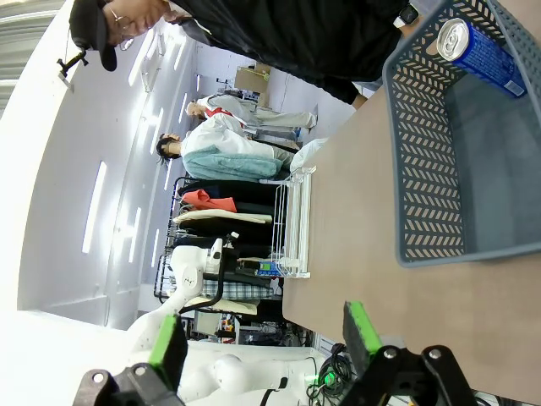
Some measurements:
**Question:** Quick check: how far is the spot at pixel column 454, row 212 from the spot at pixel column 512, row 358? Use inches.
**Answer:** 8.4 inches.

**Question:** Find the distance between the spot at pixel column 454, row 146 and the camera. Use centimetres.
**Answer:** 38.7 centimetres.

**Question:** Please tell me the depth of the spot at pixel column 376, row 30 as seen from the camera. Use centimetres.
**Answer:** 60.5 centimetres.

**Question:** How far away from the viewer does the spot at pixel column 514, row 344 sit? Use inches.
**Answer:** 9.3 inches.

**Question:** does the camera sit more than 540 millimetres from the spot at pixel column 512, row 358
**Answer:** No.

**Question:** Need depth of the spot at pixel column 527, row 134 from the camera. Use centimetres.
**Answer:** 25.8 centimetres.

